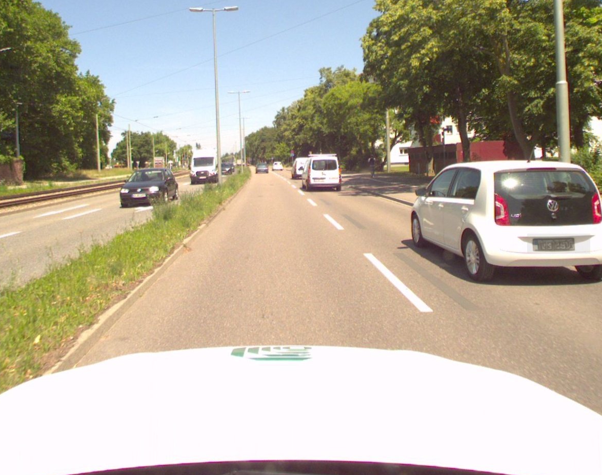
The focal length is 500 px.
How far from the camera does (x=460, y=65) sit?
75.6 feet

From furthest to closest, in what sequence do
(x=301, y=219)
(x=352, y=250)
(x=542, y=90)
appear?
1. (x=542, y=90)
2. (x=301, y=219)
3. (x=352, y=250)

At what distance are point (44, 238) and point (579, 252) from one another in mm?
10367

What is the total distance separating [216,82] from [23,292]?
60.9 ft

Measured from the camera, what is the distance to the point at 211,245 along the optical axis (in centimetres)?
936

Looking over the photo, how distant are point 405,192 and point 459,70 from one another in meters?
7.30

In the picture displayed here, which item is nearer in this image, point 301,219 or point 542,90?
point 301,219

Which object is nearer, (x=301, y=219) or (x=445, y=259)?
(x=445, y=259)

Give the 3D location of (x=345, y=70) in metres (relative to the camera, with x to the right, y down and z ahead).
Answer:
(5.62, -21.43, 62.61)

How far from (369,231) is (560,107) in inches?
417

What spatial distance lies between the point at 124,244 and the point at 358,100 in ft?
127

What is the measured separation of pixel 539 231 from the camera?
5425 mm

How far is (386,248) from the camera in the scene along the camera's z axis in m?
8.81

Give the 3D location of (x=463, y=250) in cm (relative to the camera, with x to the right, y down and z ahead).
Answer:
(208, 13, 675)

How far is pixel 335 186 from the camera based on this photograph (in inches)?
948

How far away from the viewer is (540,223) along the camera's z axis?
5.55 m

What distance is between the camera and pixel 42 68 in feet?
142

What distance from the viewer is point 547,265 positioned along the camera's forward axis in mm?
5566

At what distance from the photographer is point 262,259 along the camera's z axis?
7956mm

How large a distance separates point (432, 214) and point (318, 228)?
13.0 ft

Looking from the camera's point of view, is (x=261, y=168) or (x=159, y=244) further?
(x=261, y=168)

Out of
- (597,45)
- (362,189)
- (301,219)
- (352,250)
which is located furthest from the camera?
(362,189)

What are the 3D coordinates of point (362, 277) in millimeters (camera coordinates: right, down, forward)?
(770, 487, 6696)
